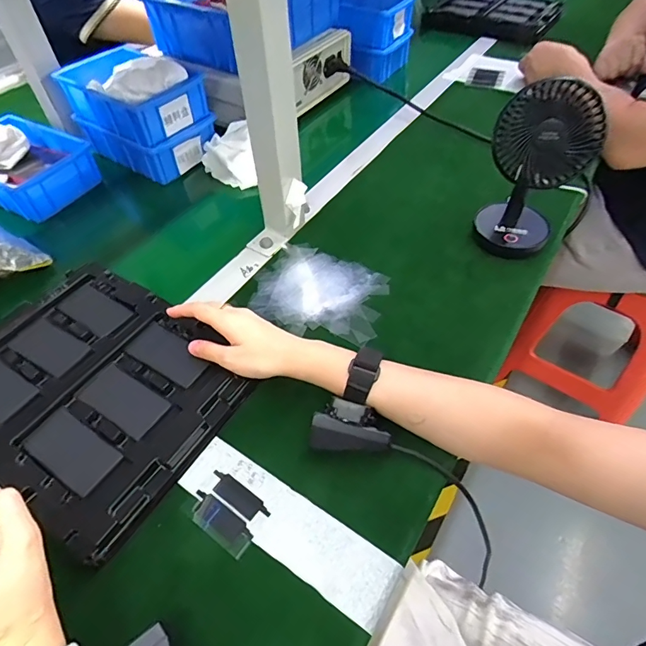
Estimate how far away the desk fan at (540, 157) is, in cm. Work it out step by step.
Edge pixels: (561, 78), (521, 259)
True size: about 23.0 cm
Size in the image = sqrt((561 - 521)^2 + (259 - 78)^2) = 185 px
Focal length: about 440 px
Depth = focal length * true size / size in the image = 440 * 23.0 / 185 = 54.7 cm
